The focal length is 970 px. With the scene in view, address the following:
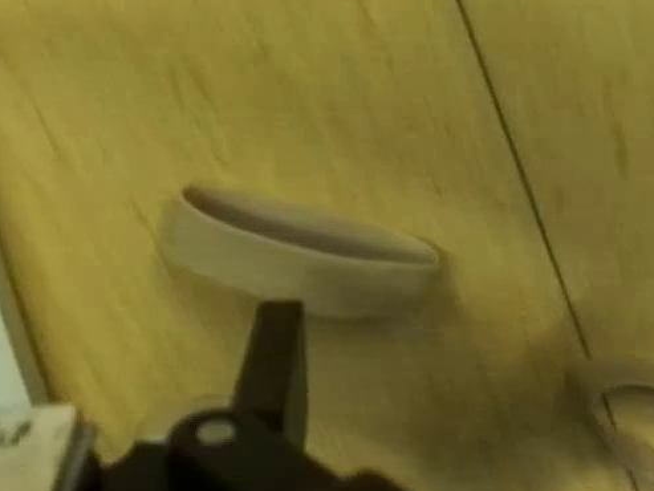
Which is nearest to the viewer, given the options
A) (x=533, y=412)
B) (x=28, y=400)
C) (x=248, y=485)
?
(x=248, y=485)

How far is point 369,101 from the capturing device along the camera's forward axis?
19.1cm

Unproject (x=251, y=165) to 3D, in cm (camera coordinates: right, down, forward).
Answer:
(-1.5, -1.6, 19.6)

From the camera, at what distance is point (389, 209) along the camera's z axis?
0.20 metres

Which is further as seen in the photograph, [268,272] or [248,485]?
[268,272]

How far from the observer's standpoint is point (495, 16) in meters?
0.18

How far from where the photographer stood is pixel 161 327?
0.21 metres

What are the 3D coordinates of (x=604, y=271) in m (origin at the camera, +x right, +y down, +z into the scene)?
(0.062, 0.006, 0.212)

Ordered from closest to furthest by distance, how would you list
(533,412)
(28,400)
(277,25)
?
(277,25) < (28,400) < (533,412)

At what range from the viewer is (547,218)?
0.20m

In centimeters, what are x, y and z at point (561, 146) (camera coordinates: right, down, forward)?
(4.8, -2.0, 19.7)

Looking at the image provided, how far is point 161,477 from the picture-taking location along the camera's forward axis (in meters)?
0.12

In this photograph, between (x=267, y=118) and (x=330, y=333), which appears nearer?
(x=267, y=118)

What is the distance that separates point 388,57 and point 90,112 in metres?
0.06

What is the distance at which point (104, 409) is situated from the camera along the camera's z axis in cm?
22.2

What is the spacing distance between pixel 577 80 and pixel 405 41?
0.04 metres

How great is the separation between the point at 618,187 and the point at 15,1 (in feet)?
0.41

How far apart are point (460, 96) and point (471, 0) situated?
0.75 inches

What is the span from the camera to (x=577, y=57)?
188 millimetres

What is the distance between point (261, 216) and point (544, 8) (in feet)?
0.23

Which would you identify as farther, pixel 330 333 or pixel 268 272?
pixel 330 333

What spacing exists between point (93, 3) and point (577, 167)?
10.0 centimetres

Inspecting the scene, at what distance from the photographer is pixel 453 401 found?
226 mm
